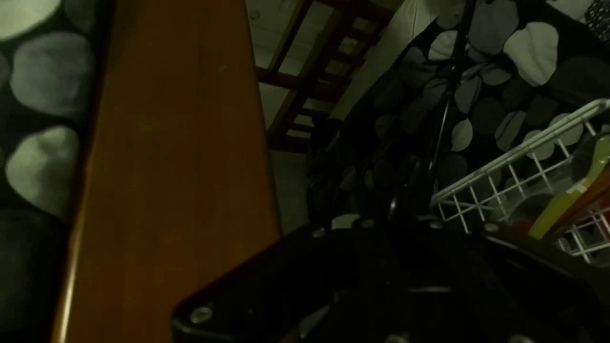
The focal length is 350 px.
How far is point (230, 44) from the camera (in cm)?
24.3
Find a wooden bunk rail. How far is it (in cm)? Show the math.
Location: (181, 166)
Edge pixels: (88, 159), (275, 196)
Apparent size = sqrt((275 - 88)**2 + (196 - 159)**2) = 191 px
True size ~ 8.9 cm
Depth = focal length * true size / apparent size = 350 * 8.9 / 191 = 16.3 cm
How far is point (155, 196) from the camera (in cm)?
16.0
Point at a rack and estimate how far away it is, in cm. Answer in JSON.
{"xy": [520, 151], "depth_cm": 36.7}
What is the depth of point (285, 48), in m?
1.250
